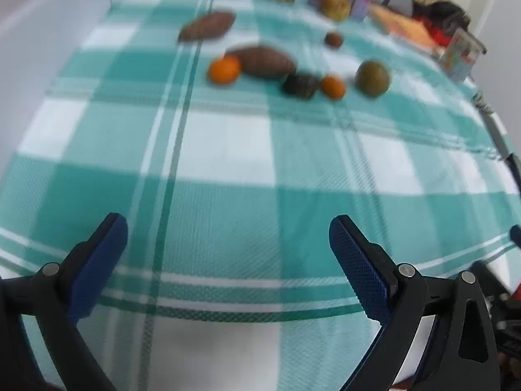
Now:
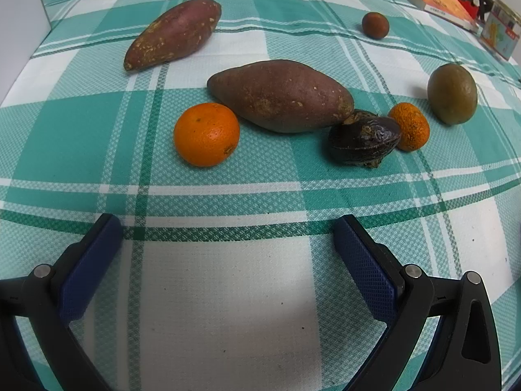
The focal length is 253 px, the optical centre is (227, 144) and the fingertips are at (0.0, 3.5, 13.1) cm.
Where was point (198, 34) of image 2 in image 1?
[222, 28]
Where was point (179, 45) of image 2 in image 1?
[211, 32]
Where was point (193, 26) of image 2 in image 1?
[220, 25]
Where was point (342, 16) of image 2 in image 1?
[313, 33]
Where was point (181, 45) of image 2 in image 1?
[212, 32]
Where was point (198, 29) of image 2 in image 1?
[223, 26]
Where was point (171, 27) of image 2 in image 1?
[209, 24]
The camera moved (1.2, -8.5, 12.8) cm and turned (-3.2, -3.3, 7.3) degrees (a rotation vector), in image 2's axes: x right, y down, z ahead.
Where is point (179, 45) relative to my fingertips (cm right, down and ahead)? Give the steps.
Match in image 1: (211, 32)
Lens distortion: small
Corrected for the turn = (211, 32) rotated by (3.2, 3.3, -7.3) degrees = (210, 17)
Disparity in x = 210 - 179 = 31 px
Pixels from centre = 210 - 227 = -17 px
Depth = (focal length · move right - pixels from centre · move ahead) / disparity = (253 · 1.2 - (-17) · 12.8) / 31 = (303.6 - (-217.6)) / 31 = 521.2 / 31 = 16.8 cm
Right of the camera ≈ -3.4 cm
Down from the camera ≈ -7.1 cm
Offset = (right, down, depth) - fingertips = (-3.4, -7.1, 16.8) - (0.0, 3.5, 13.1) = (-3.4, -10.6, 3.7) cm
If I closed now, would that point be between the fingertips? no
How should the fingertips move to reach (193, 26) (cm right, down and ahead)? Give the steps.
Match in image 1: (220, 25)
Lens distortion: significant, but it mostly cancels in the depth
Corrected for the turn = (220, 25) rotated by (3.2, 3.3, -7.3) degrees = (218, 9)
Disparity in x = 218 - 193 = 25 px
Pixels from centre = 218 - 227 = -9 px
Depth = (focal length · move right - pixels from centre · move ahead) / disparity = (253 · 1.2 - (-9) · 12.8) / 25 = (303.6 - (-115.2)) / 25 = 418.8 / 25 = 16.8 cm
Right of the camera ≈ -2.5 cm
Down from the camera ≈ -8.5 cm
Offset = (right, down, depth) - fingertips = (-2.5, -8.5, 16.8) - (0.0, 3.5, 13.1) = (-2.5, -12.0, 3.7) cm
If I closed now, would that point be between the fingertips? no
